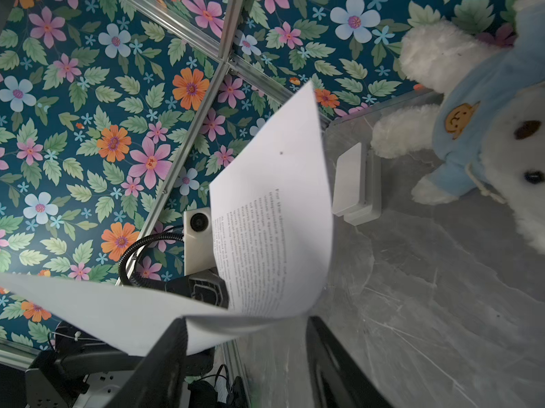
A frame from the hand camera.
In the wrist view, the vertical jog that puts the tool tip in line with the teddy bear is 4.6 centimetres up.
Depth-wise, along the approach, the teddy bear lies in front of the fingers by 15.2 centimetres.
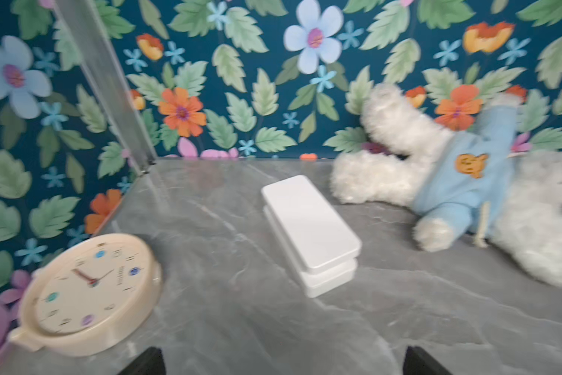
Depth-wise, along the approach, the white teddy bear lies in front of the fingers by 18.2 centimetres.
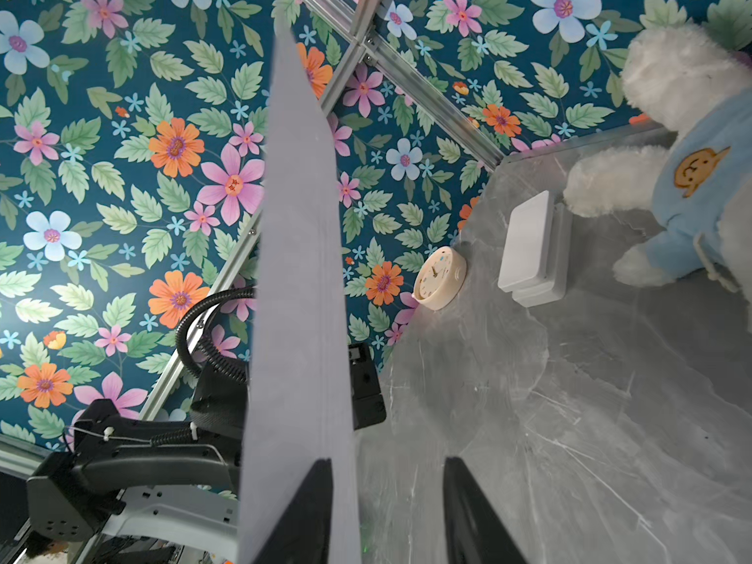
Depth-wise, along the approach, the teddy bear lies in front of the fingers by 16.2 centimetres.
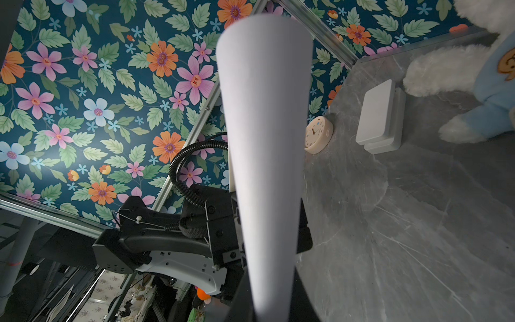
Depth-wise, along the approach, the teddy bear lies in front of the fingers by 22.6 centimetres.
